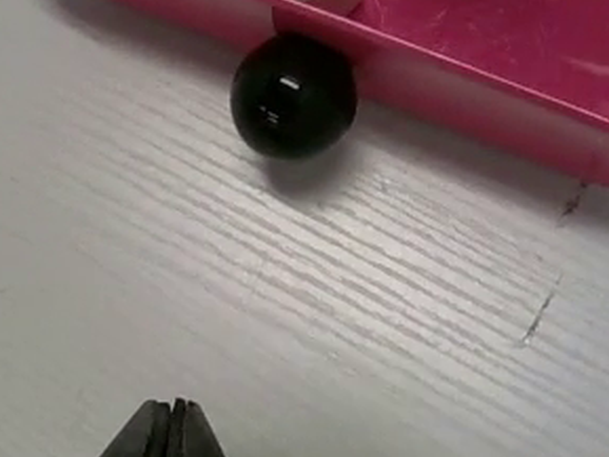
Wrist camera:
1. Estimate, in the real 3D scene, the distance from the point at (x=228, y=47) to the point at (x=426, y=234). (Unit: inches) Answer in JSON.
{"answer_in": 3.0}
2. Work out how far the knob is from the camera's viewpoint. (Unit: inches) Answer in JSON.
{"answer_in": 7.5}
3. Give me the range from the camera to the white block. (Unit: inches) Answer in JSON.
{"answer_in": null}
